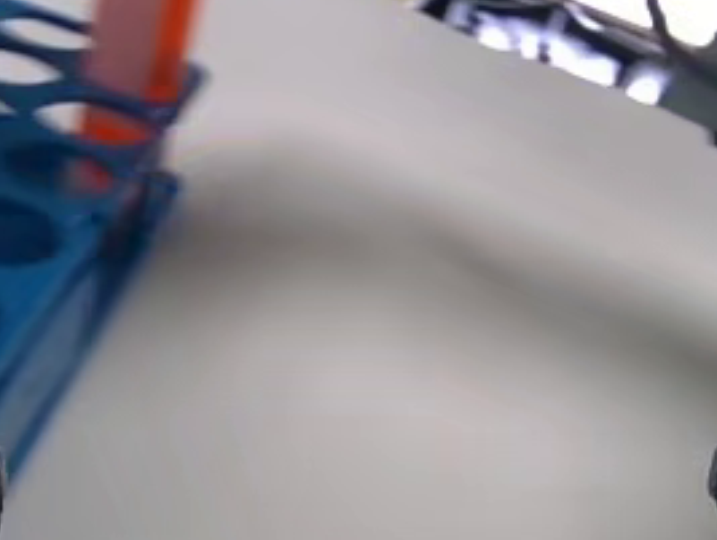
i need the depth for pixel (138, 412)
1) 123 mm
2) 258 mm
2
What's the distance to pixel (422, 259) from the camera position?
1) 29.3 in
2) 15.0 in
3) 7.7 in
2
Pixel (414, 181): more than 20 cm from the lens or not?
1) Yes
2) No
1
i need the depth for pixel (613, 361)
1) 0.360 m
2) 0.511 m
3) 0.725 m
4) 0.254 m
1
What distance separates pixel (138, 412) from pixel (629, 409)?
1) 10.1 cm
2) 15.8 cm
2
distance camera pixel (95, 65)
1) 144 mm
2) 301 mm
2
